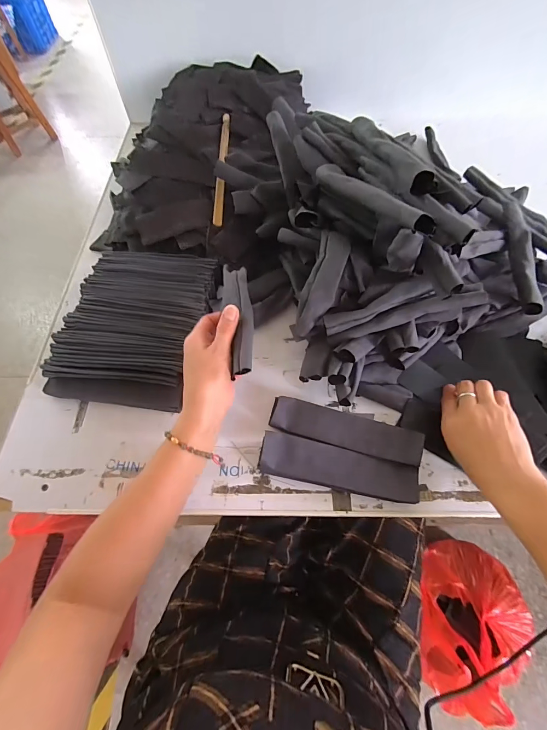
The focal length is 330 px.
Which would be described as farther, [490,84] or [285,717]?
[490,84]

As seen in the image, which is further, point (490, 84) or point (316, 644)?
point (490, 84)

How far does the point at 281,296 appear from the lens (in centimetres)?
52.0

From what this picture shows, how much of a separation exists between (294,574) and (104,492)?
31.5 centimetres

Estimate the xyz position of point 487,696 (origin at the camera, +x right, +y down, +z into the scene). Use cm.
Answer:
(40.0, 61.9, 62.0)

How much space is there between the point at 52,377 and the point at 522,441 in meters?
0.584

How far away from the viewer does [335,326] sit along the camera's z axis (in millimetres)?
418

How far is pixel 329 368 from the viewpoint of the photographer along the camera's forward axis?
419mm

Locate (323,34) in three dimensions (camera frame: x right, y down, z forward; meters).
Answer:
(0.117, -0.784, 0.786)

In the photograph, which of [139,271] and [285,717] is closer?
[285,717]

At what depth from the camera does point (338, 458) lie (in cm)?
40.8

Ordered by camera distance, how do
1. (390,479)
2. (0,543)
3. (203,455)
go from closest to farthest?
(203,455) → (390,479) → (0,543)

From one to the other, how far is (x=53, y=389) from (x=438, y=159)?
2.726 feet

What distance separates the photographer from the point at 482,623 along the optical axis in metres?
0.777

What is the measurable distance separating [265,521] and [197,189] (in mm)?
540

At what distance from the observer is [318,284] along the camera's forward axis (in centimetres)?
41.8

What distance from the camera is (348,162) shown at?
44.8cm

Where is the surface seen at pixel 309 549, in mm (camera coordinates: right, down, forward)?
(57, 288, 517)

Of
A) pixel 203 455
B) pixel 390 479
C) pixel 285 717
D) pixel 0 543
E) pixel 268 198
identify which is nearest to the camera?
pixel 285 717

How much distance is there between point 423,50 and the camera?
0.759m

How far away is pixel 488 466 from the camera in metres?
0.352

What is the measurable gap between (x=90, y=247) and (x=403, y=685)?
32.61 inches

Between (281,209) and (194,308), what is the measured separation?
0.681 feet
